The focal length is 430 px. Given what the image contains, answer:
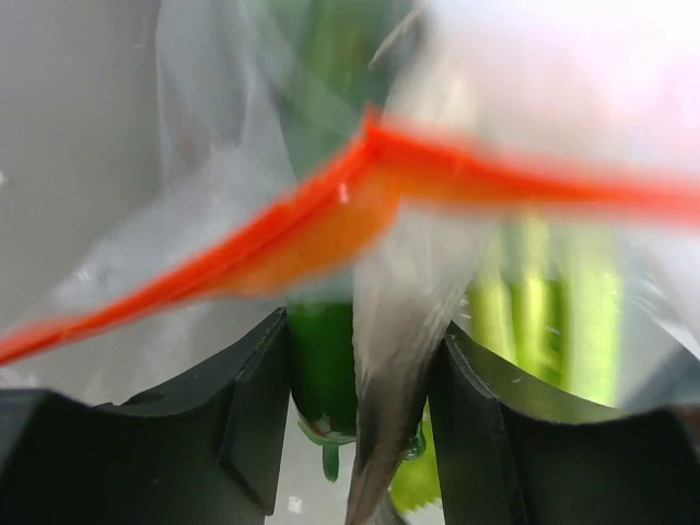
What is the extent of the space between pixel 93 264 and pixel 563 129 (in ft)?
0.631

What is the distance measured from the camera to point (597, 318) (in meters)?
0.203

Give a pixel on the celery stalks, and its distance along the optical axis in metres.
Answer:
(547, 316), 0.193 metres

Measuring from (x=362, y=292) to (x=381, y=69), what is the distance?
0.084 metres

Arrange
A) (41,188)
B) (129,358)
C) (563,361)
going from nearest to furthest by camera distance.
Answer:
(41,188) < (129,358) < (563,361)

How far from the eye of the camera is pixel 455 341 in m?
0.108

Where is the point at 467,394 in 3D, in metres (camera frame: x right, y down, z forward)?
(0.022, 0.025, 0.082)

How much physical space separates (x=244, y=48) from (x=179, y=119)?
0.034 meters

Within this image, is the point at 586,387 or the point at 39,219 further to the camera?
the point at 586,387

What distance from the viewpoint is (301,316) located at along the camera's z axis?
0.128 metres

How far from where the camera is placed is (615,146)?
18.7cm

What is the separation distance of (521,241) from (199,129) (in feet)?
0.445

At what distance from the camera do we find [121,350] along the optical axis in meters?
0.167

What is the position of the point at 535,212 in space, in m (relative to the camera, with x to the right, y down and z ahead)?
(0.076, -0.021, 0.180)

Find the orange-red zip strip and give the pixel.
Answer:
[329,218]

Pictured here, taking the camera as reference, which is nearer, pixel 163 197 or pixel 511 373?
pixel 511 373

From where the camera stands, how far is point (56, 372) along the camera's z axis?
0.163m

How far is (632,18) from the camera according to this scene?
0.585ft

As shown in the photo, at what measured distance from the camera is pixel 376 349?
114 millimetres
